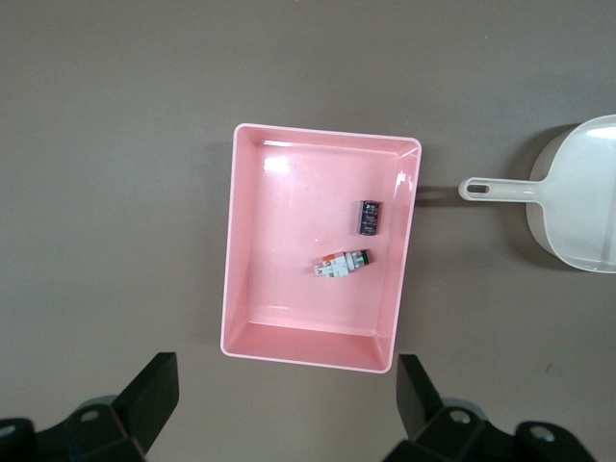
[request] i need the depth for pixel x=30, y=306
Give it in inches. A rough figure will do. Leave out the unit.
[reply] 25
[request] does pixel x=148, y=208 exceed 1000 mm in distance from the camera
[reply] No
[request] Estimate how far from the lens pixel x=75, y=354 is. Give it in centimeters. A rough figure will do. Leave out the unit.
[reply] 65
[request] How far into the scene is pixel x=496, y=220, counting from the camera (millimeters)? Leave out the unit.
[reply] 583
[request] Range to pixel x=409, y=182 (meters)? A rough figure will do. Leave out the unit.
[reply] 0.50
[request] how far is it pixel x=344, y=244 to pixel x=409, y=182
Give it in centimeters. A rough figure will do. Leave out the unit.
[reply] 15
